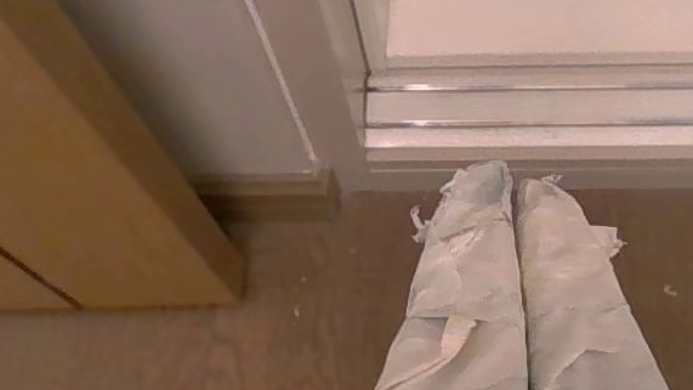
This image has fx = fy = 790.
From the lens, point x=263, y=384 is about 74.5 cm away.
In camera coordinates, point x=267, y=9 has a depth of 57.1 cm.
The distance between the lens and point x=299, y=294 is 78.2 cm.
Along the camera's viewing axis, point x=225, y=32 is 58.5 cm out.
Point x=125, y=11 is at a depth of 56.9 cm.
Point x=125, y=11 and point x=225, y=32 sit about 6.8 cm from each other.
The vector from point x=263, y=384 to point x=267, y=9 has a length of 35.4 cm.
